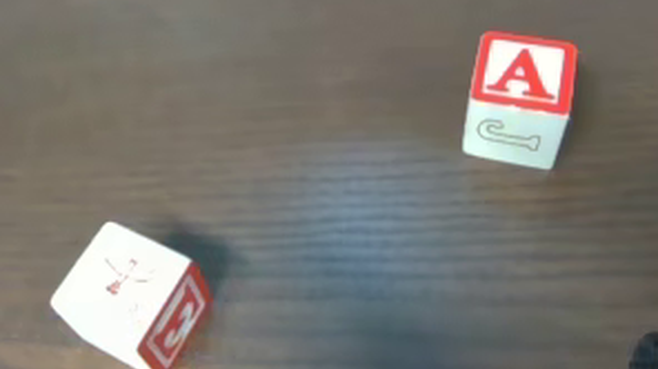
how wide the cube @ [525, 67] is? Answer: 2.8 cm
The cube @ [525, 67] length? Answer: 4.0 cm
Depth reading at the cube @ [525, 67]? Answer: 22.5 cm
